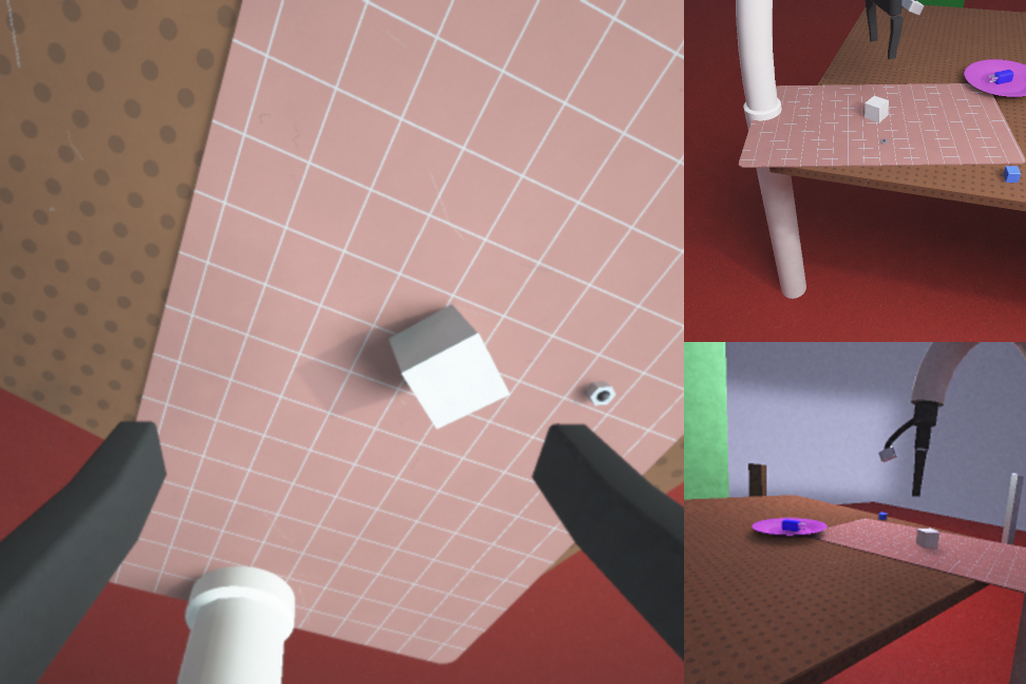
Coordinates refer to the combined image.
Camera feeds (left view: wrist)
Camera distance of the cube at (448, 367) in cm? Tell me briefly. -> Around 20.2 cm.
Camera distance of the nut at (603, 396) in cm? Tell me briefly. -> Around 26.1 cm.
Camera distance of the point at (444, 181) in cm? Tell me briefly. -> Around 20.3 cm.
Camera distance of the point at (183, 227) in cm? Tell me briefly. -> Around 20.6 cm.
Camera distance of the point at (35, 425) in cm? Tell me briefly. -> Around 112.7 cm.
